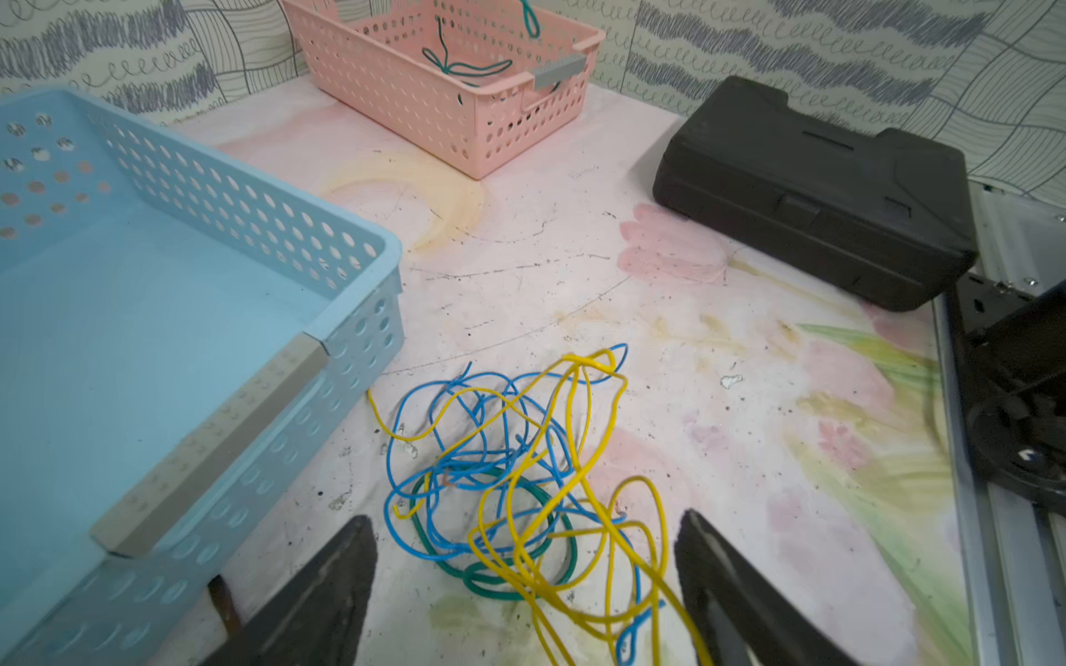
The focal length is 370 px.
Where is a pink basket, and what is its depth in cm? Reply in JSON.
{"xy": [475, 123], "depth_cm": 32.0}
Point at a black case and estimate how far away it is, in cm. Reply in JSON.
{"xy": [845, 202], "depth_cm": 28.4}
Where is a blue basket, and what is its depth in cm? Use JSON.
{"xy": [201, 329], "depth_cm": 24.2}
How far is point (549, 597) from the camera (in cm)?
17.7
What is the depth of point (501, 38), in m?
0.47
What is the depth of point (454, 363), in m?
0.25
